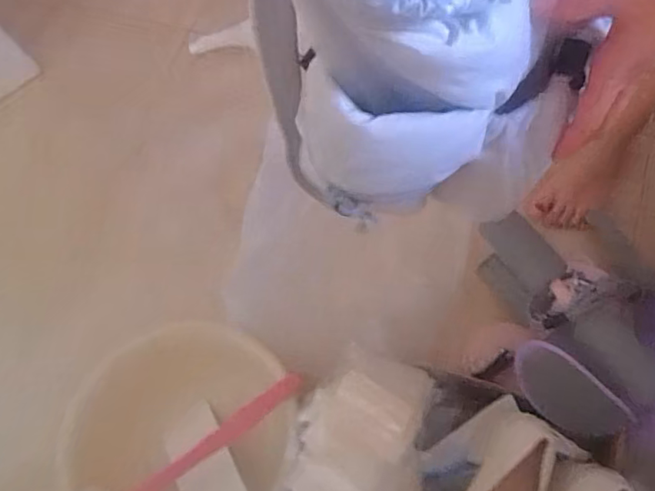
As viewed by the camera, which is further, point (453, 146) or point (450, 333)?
point (450, 333)

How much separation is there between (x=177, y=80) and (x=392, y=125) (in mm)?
792

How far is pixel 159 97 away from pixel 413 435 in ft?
2.404

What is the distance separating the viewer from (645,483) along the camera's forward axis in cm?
57.7

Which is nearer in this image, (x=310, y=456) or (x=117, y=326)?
(x=310, y=456)

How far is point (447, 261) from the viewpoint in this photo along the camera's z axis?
77.2 centimetres

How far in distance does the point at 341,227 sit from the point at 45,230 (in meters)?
0.475

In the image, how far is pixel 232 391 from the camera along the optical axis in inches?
30.06

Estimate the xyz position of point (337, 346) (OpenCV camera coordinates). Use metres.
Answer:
(0.018, 0.130, 0.729)

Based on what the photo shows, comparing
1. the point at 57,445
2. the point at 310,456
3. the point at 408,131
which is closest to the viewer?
the point at 408,131

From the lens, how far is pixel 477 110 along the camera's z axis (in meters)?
0.296

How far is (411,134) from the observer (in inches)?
11.38

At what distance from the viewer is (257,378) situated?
759 mm

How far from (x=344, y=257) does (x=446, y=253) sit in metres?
0.144

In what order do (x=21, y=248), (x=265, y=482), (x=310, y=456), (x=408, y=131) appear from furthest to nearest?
(x=21, y=248) > (x=265, y=482) > (x=310, y=456) > (x=408, y=131)

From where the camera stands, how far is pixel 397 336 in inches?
29.23

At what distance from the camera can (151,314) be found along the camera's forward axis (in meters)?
0.853

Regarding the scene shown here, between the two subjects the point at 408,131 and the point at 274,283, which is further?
the point at 274,283

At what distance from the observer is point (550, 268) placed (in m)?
0.607

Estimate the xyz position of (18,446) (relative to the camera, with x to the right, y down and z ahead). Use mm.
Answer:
(-370, 249, 768)

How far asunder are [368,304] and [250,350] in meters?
0.169

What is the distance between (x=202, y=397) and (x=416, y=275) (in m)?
0.323

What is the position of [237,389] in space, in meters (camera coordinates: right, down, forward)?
(-0.110, 0.189, 0.763)
